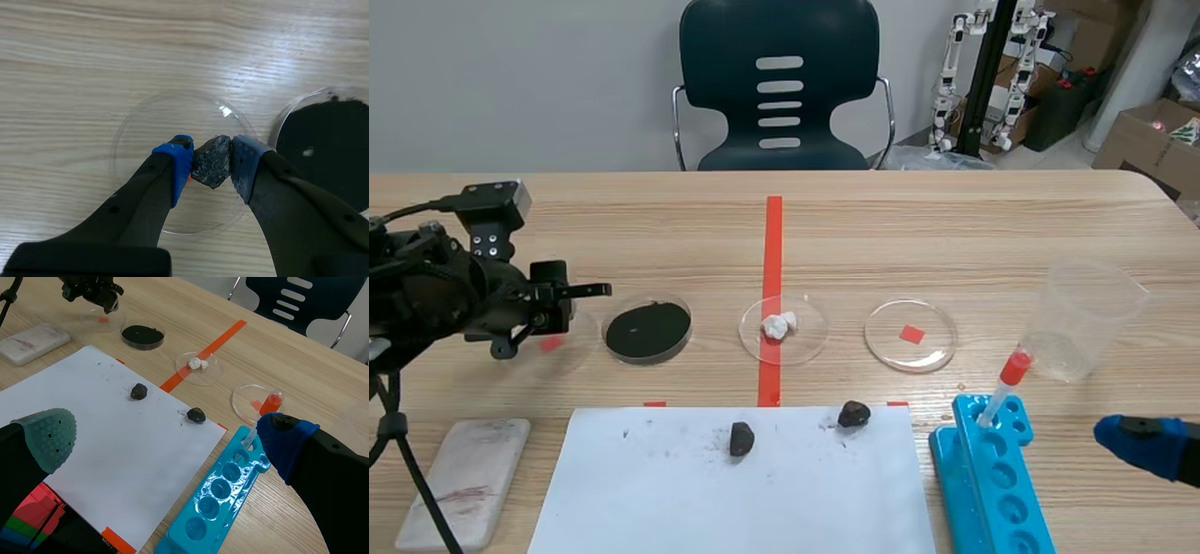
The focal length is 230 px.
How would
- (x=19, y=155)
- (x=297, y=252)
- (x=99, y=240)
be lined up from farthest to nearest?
(x=19, y=155) → (x=297, y=252) → (x=99, y=240)

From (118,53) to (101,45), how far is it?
0.012 meters

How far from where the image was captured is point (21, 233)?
0.476 ft

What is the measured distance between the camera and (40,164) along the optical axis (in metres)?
0.147

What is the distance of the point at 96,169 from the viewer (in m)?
0.149

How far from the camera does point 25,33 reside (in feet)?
0.484

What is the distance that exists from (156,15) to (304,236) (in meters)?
0.155

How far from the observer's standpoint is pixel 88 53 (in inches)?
5.91

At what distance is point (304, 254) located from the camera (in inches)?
3.08

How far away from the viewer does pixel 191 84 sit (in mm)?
155

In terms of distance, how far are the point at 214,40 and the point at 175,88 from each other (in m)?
0.044

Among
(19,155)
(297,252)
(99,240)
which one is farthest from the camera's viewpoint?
(19,155)

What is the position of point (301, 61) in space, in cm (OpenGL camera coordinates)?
(8.2, 5.8, -16.1)

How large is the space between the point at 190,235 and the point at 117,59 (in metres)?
0.128

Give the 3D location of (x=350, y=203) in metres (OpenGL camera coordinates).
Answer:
(0.115, -0.043, -0.158)

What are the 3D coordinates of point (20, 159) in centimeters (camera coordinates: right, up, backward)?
(-10.8, -1.1, -14.6)

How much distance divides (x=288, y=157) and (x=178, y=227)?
0.296 feet

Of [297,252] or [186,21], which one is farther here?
[186,21]

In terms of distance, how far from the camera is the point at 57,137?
14.8 centimetres

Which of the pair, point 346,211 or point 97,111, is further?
point 97,111

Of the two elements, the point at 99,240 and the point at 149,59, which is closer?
the point at 99,240

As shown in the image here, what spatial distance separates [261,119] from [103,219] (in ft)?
0.405

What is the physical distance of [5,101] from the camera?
0.146m
